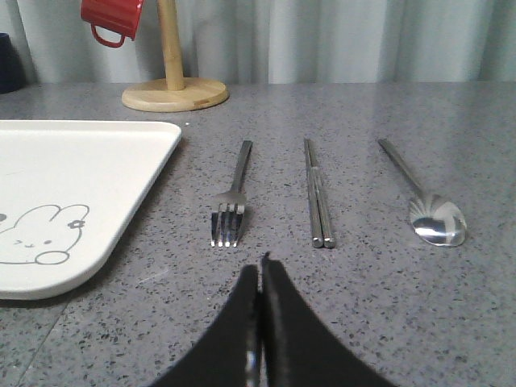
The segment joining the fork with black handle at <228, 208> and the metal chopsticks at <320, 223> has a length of 6.7 centimeters.
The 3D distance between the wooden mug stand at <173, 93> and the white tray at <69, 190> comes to 26.3 centimeters.
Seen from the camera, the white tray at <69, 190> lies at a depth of 32.9 centimeters.
